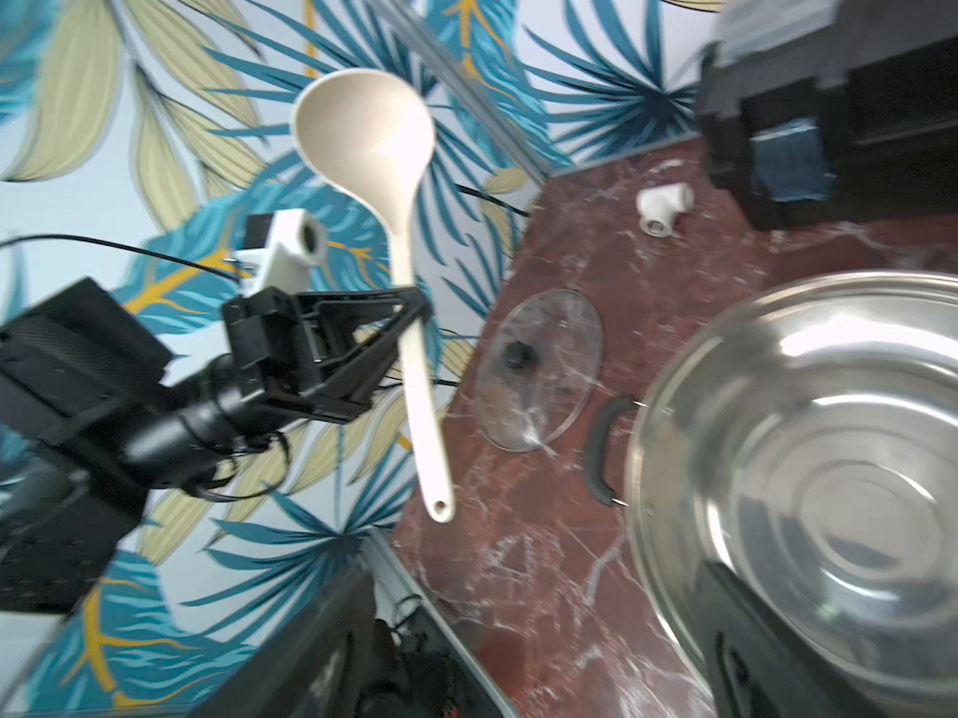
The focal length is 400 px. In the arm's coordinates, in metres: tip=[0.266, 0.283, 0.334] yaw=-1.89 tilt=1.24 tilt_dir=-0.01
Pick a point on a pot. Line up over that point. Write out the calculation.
Pot: pixel (872, 440)
Where the gripper would land: (827, 654)
Offset right in the picture ≈ 0.082 m
Offset up in the picture ≈ 0.125 m
Picture right, in the arm's axes = (cos(yaw), sin(yaw)) = (cos(-1.89), sin(-1.89)) = (-0.314, -0.949)
Picture up, in the arm's axes = (-sin(yaw), cos(yaw)) = (0.949, -0.314)
Move = offset right × picture right + offset up × picture up = 0.082 × (-0.314, -0.949) + 0.125 × (0.949, -0.314) = (0.093, -0.117) m
Target = tip + move = (0.266, 0.283) + (0.093, -0.117) = (0.359, 0.166) m
Length of the move = √(0.093² + (-0.117)²) = 0.149 m
Already lined up (within 0.02 m)? 0.149 ≥ 0.02, so no
